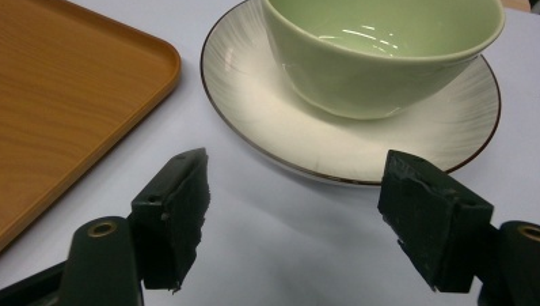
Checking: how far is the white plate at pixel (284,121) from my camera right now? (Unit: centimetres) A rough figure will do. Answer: 19 centimetres
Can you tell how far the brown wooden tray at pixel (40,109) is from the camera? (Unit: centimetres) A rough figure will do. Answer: 19 centimetres
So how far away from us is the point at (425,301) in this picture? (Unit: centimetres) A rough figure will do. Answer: 14 centimetres
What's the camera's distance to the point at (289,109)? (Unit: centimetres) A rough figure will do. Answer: 19 centimetres
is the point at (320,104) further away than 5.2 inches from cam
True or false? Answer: True
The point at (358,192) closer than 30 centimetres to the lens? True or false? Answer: True
